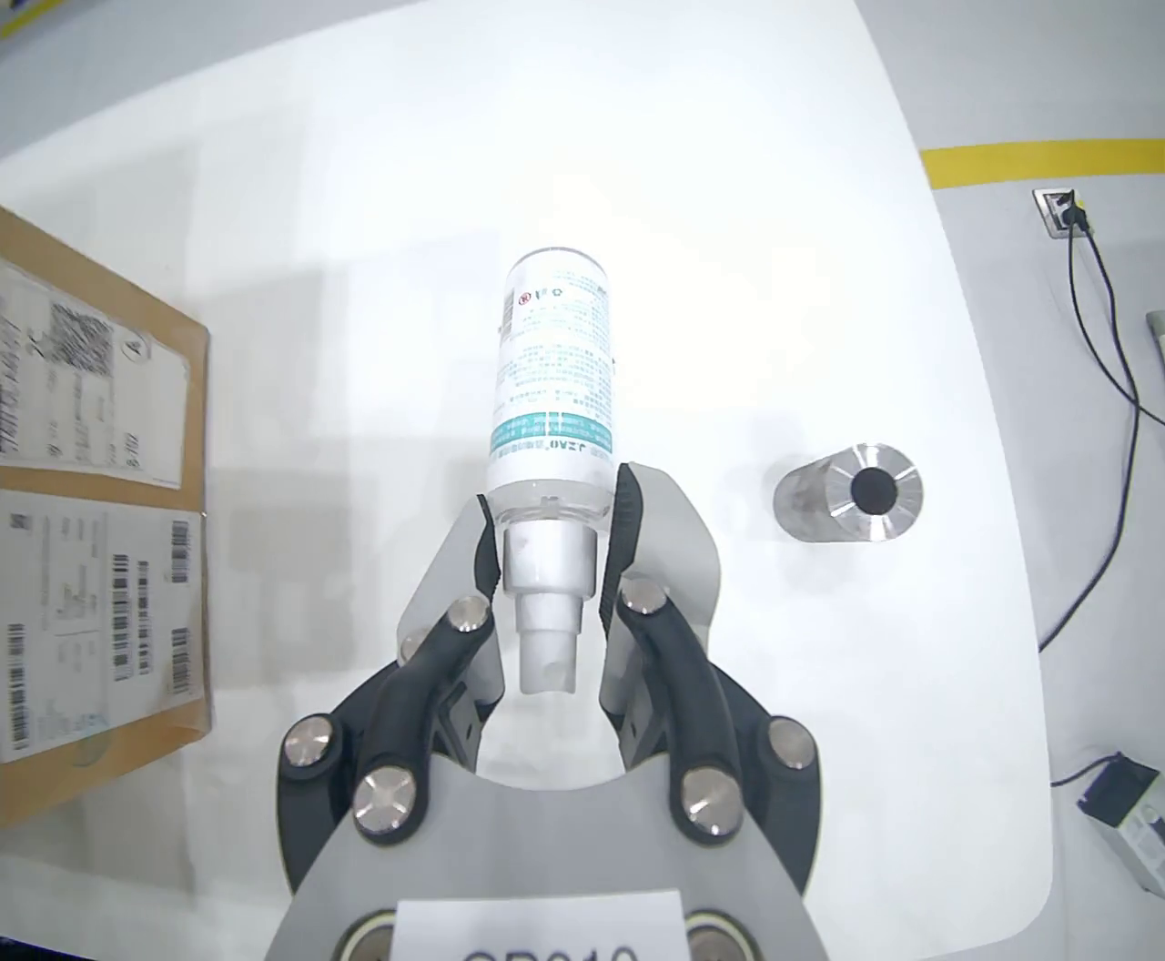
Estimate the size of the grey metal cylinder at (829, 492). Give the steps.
True size: about 6.0 cm
Edge pixels: (773, 494), (922, 491)
Apparent size = sqrt((922 - 773)^2 + (494 - 491)^2) = 149 px
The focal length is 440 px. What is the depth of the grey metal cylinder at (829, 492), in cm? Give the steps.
Distance from the camera = focal length * true size / apparent size = 440 * 6.0 / 149 = 17.7 cm
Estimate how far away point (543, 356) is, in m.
0.119
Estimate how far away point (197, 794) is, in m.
0.223
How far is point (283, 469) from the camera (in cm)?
23.8
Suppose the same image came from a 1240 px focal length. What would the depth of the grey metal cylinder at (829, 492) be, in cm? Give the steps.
Distance from the camera = focal length * true size / apparent size = 1240 * 6.0 / 149 = 49.9 cm
